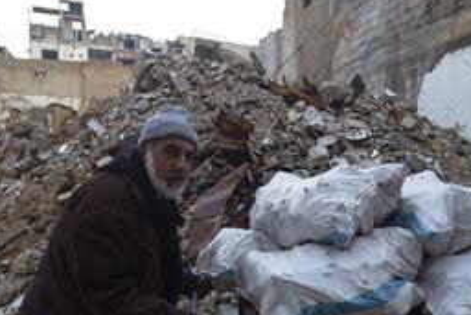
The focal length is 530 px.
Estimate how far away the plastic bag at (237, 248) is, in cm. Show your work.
Endpoints: (194, 271), (261, 233)
Actual size ≈ 34.2 cm
Size in the image = √((261 − 194)² + (271 − 233)²) = 77 px
Depth = focal length × actual size / size in the image = 530 × 34.2 / 77 = 235.4 cm
